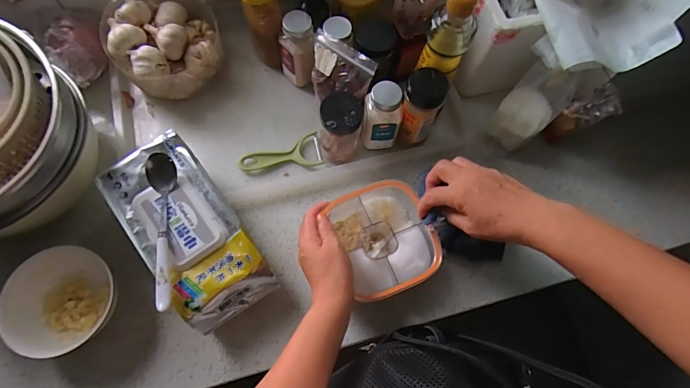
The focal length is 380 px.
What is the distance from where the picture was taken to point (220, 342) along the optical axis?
1.662 feet

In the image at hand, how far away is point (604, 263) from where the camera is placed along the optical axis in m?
0.318

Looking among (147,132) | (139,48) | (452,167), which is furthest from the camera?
(147,132)

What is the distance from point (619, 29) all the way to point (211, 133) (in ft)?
1.956

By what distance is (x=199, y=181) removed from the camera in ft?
1.589

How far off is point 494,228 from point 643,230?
37.9 cm

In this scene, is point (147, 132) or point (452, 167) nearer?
point (452, 167)

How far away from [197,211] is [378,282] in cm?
24.2

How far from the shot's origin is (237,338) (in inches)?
20.00

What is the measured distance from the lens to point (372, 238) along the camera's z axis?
553 mm

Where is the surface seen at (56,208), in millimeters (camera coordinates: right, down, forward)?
(-410, 21, 545)

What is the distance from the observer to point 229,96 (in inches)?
25.65

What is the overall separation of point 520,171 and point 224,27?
0.547 meters

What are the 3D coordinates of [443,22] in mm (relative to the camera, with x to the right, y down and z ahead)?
(119, -208, 465)

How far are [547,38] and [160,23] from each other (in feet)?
1.814

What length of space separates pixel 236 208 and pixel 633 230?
2.011 feet

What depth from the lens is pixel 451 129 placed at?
62.2 centimetres

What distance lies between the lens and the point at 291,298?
0.530m

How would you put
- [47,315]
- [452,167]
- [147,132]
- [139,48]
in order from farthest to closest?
[147,132]
[139,48]
[47,315]
[452,167]

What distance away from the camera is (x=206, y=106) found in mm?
637

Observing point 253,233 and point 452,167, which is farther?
point 253,233

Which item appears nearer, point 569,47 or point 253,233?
point 569,47

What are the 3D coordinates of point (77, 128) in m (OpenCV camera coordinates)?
(-0.334, -0.082, 0.479)
